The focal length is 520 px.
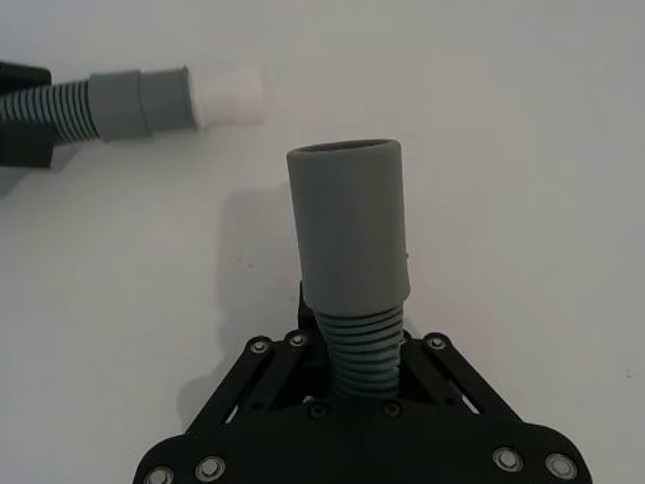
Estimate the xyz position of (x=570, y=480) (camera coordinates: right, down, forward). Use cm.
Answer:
(4.7, 4.5, 9.8)

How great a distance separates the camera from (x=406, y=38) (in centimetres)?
20.9

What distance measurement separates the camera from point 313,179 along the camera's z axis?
0.416 feet

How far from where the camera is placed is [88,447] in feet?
0.457

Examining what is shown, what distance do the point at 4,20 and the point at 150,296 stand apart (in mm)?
152

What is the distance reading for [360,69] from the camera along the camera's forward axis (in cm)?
20.1

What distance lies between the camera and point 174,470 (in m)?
0.099

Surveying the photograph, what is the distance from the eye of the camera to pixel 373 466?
0.101 meters

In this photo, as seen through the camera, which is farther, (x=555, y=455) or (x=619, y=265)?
(x=619, y=265)

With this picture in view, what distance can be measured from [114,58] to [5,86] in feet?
0.149

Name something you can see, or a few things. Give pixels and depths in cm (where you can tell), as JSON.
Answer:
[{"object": "pale white spigot", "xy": [230, 95]}, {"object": "wider grey collar", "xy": [143, 100], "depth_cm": 17.1}]

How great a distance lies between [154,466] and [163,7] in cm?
19.1

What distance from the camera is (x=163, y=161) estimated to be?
182 millimetres

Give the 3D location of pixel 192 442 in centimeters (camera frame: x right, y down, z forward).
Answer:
(-2.6, 4.1, 10.5)

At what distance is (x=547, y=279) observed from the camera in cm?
15.8

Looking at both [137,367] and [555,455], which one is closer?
[555,455]

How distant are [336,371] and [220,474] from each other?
0.051 metres
